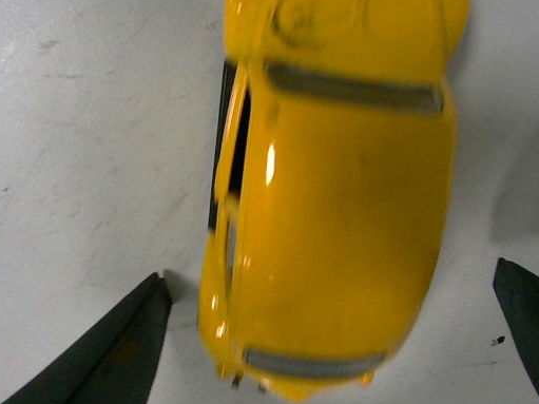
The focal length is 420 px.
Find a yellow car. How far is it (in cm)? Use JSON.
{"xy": [346, 16], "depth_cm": 6.8}
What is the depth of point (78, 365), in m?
0.07
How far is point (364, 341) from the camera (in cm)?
7.5
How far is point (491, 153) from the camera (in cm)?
10.9
